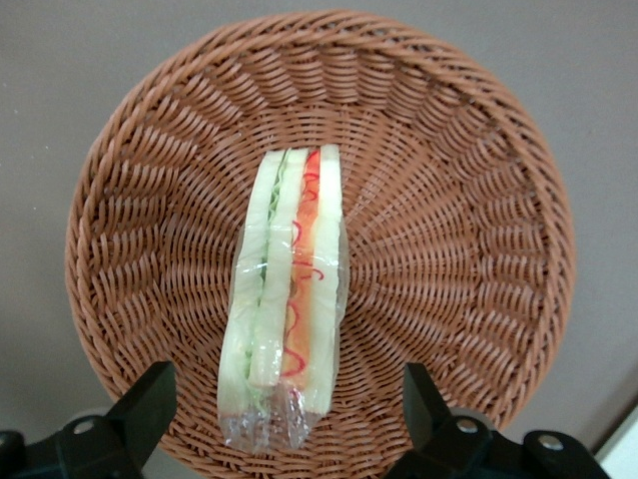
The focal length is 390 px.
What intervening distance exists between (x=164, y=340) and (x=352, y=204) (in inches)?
6.24

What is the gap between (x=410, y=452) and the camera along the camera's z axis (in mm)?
87

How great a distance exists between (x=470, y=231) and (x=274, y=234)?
0.455 ft

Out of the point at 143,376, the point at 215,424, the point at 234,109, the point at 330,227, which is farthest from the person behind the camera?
the point at 215,424

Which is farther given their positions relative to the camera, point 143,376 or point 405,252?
point 405,252

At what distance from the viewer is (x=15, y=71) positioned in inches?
10.20

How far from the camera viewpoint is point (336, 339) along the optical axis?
177 millimetres

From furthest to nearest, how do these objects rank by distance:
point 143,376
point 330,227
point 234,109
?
point 234,109
point 330,227
point 143,376

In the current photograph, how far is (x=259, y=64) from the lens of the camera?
0.214m

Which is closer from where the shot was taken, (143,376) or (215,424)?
(143,376)

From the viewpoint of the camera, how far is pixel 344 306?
0.665ft

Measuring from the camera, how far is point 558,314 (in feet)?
0.725

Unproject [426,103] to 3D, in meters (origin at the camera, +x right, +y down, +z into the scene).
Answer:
(0.062, -0.078, 0.223)

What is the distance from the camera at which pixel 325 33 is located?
0.199 metres

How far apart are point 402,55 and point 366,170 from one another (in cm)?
7.3

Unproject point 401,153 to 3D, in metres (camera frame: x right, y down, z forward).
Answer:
(0.053, -0.055, 0.249)

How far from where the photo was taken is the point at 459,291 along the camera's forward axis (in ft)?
0.861

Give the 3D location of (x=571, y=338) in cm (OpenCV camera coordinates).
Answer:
(18.7, 7.3, 28.4)

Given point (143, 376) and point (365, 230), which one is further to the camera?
point (365, 230)

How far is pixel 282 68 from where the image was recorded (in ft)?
0.722

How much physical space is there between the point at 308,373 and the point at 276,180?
0.351 ft

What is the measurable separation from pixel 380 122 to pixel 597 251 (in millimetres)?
181

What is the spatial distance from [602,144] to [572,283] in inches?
4.38
